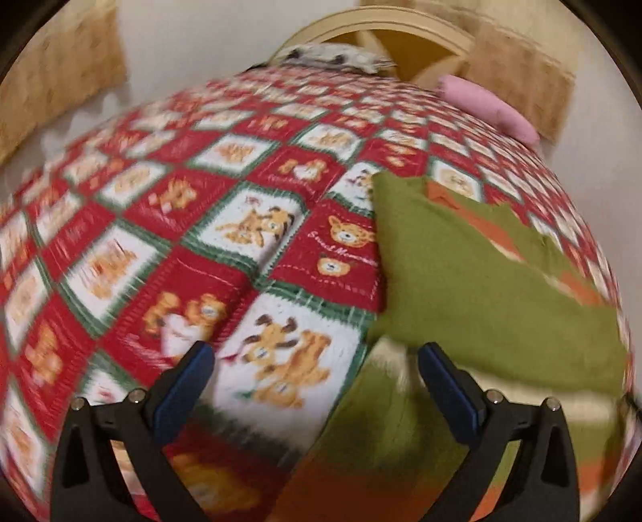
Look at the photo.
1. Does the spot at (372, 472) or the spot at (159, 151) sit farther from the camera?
The spot at (159, 151), it's more distant.
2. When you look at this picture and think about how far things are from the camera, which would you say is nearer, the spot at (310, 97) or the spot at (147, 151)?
The spot at (147, 151) is in front.
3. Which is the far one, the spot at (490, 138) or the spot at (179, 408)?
The spot at (490, 138) is the more distant one.
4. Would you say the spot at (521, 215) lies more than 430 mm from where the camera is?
No
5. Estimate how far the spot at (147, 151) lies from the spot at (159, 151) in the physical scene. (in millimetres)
Roughly 28 mm.
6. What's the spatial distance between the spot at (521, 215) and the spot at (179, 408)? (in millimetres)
roughly 426 mm
